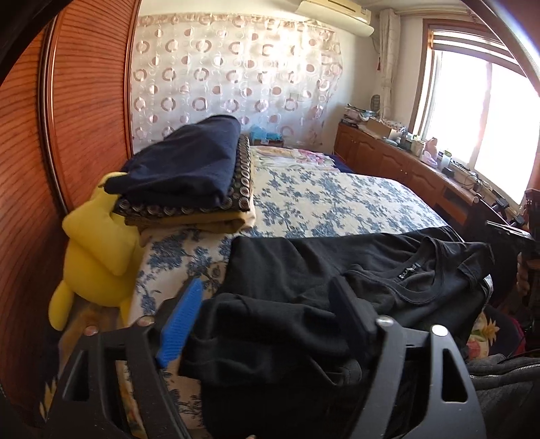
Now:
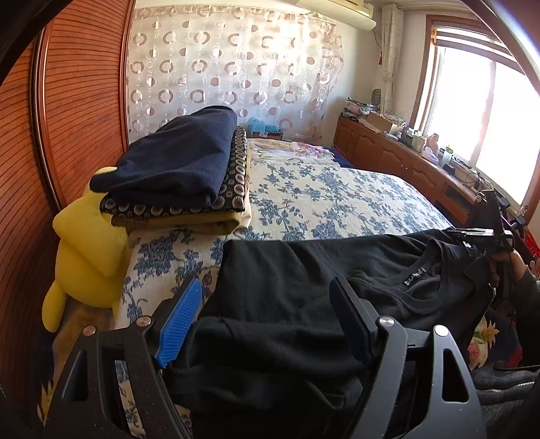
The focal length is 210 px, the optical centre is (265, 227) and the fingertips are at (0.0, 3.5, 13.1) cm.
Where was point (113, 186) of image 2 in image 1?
[128, 188]
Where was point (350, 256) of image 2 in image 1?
[347, 252]
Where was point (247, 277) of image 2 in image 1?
[253, 267]
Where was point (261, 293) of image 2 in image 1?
[266, 282]
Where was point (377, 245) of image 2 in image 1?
[373, 242]
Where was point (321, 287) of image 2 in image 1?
[320, 278]
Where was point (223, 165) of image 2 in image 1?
[230, 170]
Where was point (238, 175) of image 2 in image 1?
[243, 179]
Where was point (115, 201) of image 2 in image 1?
[129, 202]
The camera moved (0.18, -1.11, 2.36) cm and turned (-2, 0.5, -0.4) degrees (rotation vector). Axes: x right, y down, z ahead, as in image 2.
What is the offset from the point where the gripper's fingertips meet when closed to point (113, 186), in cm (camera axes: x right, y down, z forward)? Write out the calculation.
In image 1: (128, 188)
Lens distortion: too large to triangulate
Depth ≈ 19.0 cm
Right of the camera ≈ -17.4 cm
Down from the camera ≈ -4.6 cm
Offset = (right, down, depth) - fingertips = (-17.4, -4.6, 19.0) - (0.0, 3.5, 13.1) = (-17.4, -8.1, 5.9) cm
Between the fingers? no
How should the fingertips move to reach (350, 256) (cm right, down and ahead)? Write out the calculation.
In image 1: (347, 252)
Lens distortion: small
With the camera's turn undone = (347, 252) rotated by (2, -0.5, 0.4) degrees = (344, 245)
Parallax in y = 245 - 256 = -11 px
Pixels from centre = 245 - 227 = 18 px
Depth = (focal length * move down - pixels from centre * move ahead) / parallax = (210 * (-1.11) - 18 * 2.36) / (-11) = (-233.1 - 42.48) / (-11) = -275.58 / (-11) = 25.1 cm
Right of the camera ≈ 10.9 cm
Down from the camera ≈ 3.7 cm
Offset = (right, down, depth) - fingertips = (10.9, 3.7, 25.1) - (0.0, 3.5, 13.1) = (10.9, 0.2, 12.0) cm
Between the fingers? no
